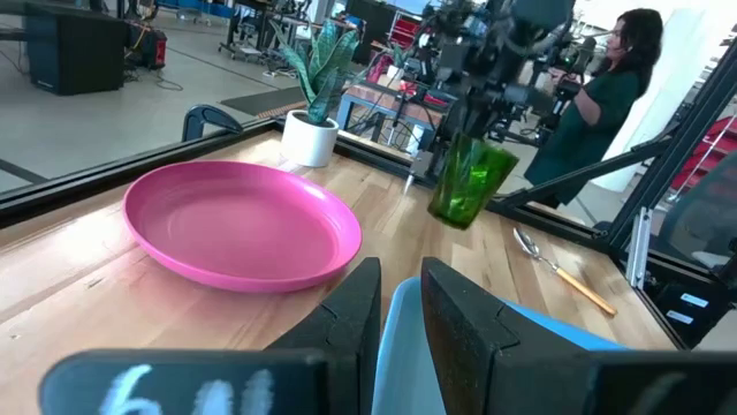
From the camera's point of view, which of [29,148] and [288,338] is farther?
[29,148]

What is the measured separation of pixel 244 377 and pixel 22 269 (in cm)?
37.3

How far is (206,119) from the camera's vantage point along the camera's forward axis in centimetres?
64.8

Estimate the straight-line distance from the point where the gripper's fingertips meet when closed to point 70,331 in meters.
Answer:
0.279

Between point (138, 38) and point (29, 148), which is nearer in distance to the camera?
point (29, 148)

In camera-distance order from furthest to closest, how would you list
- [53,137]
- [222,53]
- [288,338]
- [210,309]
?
[222,53], [53,137], [210,309], [288,338]

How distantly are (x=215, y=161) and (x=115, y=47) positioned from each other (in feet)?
10.922

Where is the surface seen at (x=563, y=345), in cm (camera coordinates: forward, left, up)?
(6.0, -3.1, -2.2)

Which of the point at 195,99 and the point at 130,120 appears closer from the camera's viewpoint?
the point at 130,120

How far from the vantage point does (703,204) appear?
196.4 cm

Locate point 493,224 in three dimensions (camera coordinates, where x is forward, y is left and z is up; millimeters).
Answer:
(697, -228, -25)

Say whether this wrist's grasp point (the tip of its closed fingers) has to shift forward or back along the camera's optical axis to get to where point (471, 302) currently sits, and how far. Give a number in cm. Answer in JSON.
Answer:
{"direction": "back", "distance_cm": 3.3}

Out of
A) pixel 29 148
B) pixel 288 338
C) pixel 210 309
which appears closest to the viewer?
pixel 288 338

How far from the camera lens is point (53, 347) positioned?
0.249 meters

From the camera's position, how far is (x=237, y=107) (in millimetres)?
3527

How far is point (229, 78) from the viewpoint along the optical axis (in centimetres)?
432.7

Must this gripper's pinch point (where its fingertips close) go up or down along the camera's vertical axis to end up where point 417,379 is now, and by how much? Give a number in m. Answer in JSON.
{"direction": "down", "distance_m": 0.124}

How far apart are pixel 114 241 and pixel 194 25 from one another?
6351mm

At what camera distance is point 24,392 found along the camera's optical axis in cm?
22.1

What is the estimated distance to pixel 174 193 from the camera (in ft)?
1.418

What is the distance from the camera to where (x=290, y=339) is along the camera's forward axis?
6.2cm

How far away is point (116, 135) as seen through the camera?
2433mm

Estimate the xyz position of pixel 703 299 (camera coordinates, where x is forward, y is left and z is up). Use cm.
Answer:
(72.1, -64.9, -17.3)

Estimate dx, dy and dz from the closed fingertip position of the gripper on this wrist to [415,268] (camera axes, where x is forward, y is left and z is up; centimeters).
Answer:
(36.9, -4.6, -5.4)

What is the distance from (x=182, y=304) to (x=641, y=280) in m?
0.718

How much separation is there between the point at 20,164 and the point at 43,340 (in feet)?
7.413

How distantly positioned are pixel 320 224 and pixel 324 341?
42.9 cm
